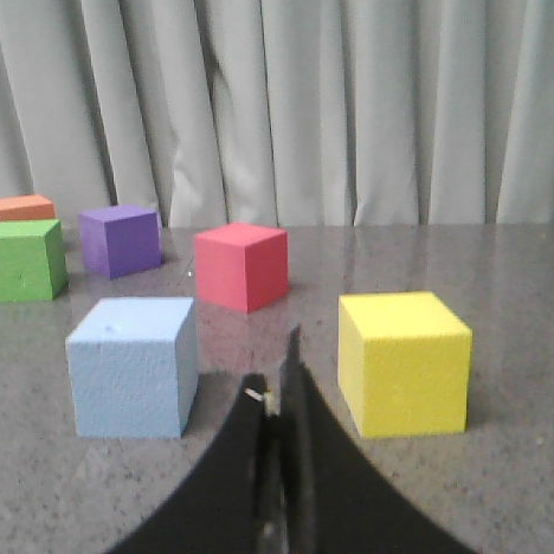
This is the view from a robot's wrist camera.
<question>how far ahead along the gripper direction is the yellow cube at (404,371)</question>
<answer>about 0.176 m</answer>
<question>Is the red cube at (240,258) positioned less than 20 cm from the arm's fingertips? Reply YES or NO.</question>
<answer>NO</answer>
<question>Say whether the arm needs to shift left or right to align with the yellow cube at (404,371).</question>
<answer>right</answer>
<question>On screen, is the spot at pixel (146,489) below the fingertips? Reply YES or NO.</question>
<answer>YES</answer>
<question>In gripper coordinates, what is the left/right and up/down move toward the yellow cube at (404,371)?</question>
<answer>right 0.069 m, then down 0.097 m</answer>
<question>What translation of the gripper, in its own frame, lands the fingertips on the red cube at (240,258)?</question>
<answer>left 0.028 m, then down 0.102 m, then forward 0.356 m</answer>
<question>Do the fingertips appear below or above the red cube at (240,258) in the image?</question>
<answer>below</answer>
